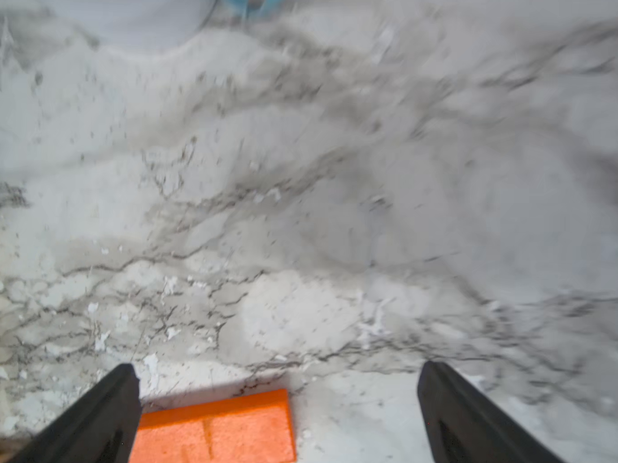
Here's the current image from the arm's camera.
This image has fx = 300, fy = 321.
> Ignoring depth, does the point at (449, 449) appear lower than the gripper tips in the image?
Yes.
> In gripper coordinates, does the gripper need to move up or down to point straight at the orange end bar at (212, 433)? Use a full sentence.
To aim directly at the orange end bar at (212, 433), the end effector must shift, in its own frame, down.
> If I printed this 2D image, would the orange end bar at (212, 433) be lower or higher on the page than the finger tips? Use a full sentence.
The orange end bar at (212, 433) is lower in the 2D image.
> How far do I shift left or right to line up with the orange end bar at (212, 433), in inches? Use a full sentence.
The horizontal offset in the image from the tool tip to the orange end bar at (212, 433) is 1.3 inches to the left.
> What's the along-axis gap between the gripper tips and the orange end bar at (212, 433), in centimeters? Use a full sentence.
Along the tool axis, the orange end bar at (212, 433) sits beyond the tool tip by 3.0 centimeters.
